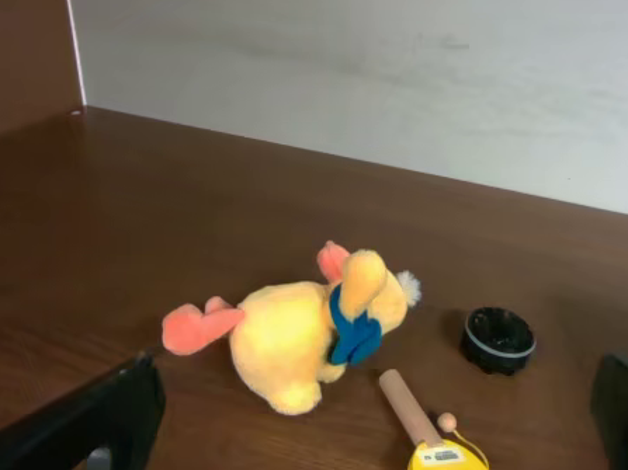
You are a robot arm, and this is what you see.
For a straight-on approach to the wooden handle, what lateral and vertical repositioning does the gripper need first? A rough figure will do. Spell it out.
right: two centimetres, down: sixteen centimetres
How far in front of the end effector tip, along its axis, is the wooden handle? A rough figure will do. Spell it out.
twelve centimetres
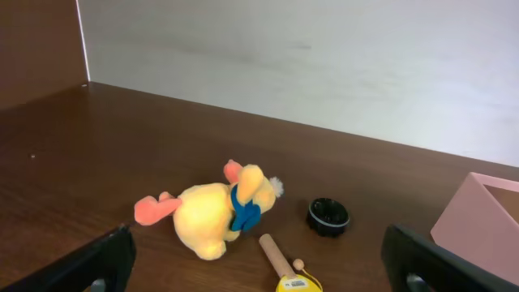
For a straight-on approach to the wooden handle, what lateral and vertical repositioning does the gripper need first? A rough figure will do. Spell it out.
right: two centimetres, down: sixteen centimetres
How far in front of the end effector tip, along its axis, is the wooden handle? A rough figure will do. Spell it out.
twelve centimetres
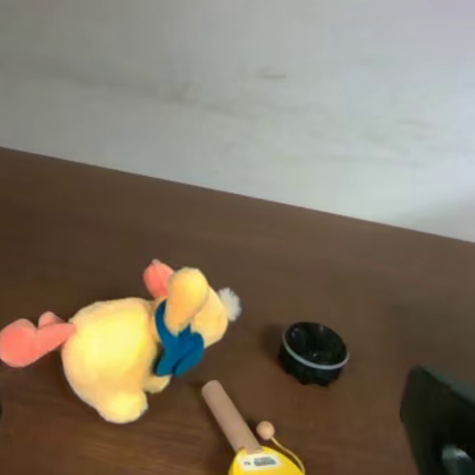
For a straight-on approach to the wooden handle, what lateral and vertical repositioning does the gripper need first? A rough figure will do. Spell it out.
right: two centimetres, down: sixteen centimetres
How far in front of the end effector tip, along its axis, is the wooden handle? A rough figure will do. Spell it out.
thirteen centimetres
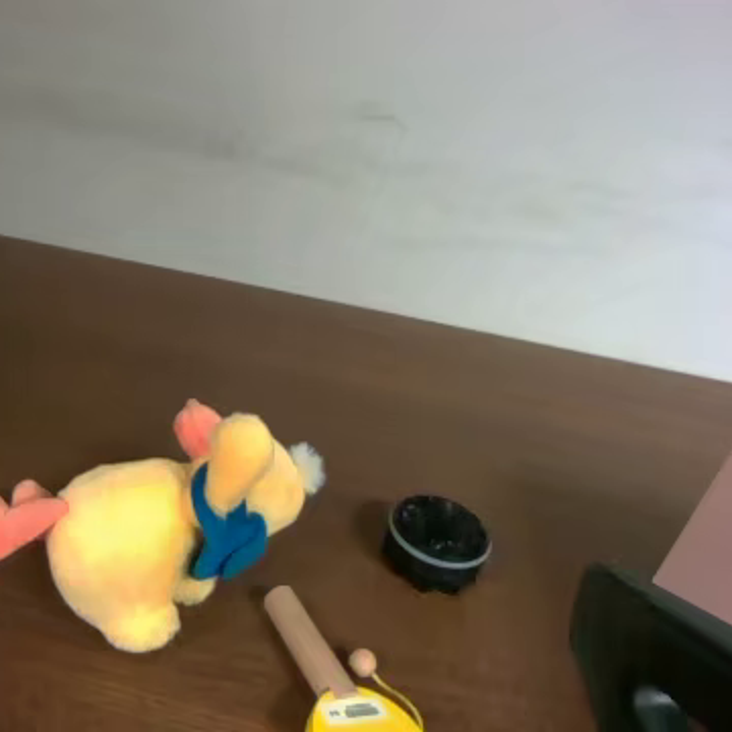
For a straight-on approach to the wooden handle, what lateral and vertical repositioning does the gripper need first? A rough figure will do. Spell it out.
right: two centimetres, down: sixteen centimetres
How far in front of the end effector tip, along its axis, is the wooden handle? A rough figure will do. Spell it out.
twelve centimetres
